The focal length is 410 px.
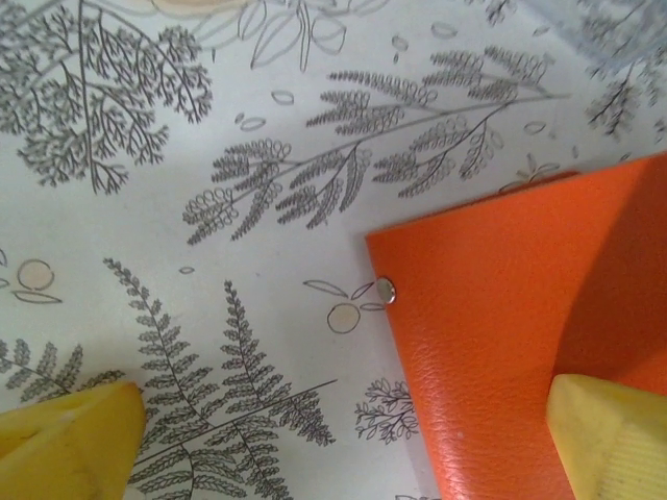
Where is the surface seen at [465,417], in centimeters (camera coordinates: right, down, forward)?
(3.0, 3.9, 9.6)

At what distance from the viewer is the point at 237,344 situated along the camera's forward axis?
101 millimetres

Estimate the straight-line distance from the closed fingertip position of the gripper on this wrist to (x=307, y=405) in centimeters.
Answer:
1.5

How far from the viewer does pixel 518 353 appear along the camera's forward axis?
9.3cm

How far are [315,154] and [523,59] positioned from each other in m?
0.07

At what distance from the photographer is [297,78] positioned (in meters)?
0.10

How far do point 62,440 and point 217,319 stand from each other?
3.9cm

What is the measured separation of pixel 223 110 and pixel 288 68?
0.065 ft

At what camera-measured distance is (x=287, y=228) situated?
4.05 inches

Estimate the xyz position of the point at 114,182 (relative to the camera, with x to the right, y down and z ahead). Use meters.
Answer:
(-0.053, -0.016, 0.096)

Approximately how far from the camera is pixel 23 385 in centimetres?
9.3

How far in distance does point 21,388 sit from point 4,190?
4.6cm

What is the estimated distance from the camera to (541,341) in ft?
0.30

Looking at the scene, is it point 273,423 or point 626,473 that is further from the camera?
point 273,423

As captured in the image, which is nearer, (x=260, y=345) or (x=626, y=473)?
(x=626, y=473)

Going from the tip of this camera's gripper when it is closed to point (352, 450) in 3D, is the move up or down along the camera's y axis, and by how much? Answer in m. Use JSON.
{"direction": "down", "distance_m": 0.018}

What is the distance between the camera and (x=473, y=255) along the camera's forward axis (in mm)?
93

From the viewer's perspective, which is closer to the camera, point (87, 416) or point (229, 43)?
point (87, 416)

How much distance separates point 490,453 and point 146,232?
9.7 cm

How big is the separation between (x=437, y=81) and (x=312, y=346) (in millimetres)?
78

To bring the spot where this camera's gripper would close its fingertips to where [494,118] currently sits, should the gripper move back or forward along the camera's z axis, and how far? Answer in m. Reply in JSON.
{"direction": "forward", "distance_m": 0.018}

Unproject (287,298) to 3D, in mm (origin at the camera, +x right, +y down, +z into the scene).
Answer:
(-13, 12, 103)

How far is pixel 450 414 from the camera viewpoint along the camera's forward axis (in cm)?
9.6

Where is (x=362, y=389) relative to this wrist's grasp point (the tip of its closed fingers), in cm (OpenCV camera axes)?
(0.5, 0.2, 1.3)

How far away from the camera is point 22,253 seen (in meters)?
0.09
